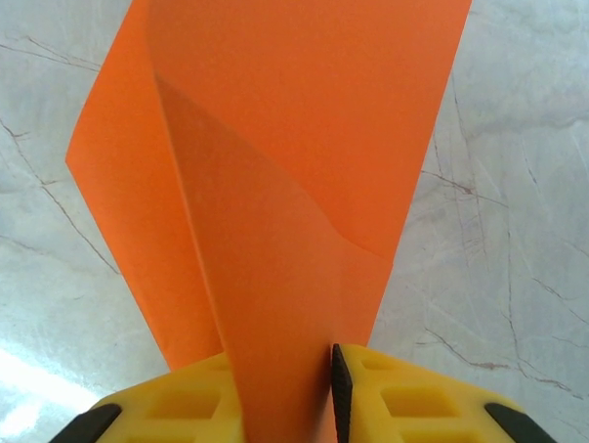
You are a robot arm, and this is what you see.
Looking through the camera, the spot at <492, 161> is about 121mm away.
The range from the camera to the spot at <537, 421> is 117mm.
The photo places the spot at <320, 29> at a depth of 112mm.
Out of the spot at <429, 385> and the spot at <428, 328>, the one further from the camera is the spot at <428, 328>.
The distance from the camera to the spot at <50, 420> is 98mm.
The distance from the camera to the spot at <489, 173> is 120mm.
